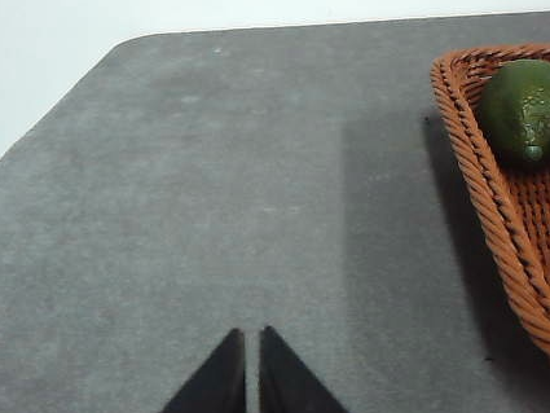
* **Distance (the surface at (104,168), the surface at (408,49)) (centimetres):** 35.0
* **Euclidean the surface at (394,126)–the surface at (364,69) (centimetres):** 13.8
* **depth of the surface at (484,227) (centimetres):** 25.4
